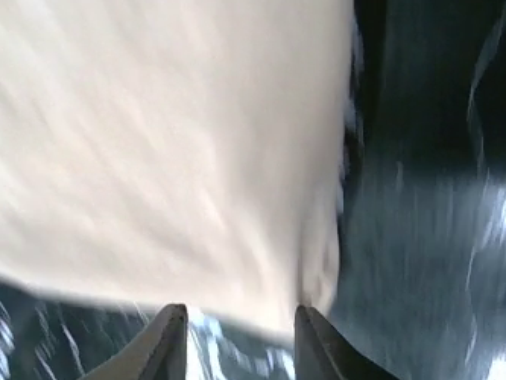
What is the depth gap between the gripper fingertips and the tan cloth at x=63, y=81, along the approach direction only?
A: 0.021 m B: 0.041 m C: 0.081 m D: 0.010 m
C
What is the lateral distance, with direction, from the gripper tips to the tan cloth?
A: left: 0.057 m B: right: 0.057 m
A
